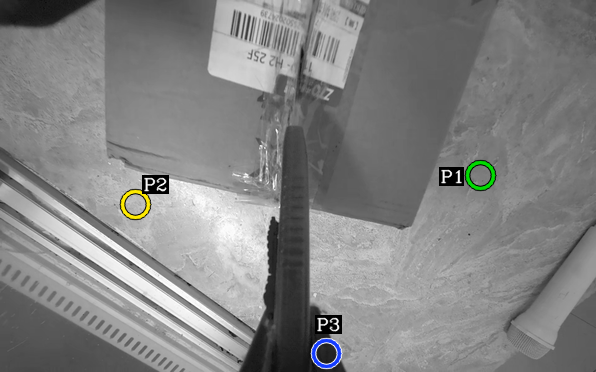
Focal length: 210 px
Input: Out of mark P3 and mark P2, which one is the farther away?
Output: Mark P2
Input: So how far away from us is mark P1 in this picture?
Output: 28.7 centimeters
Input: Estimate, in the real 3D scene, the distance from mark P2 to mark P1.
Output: 45.3 centimeters
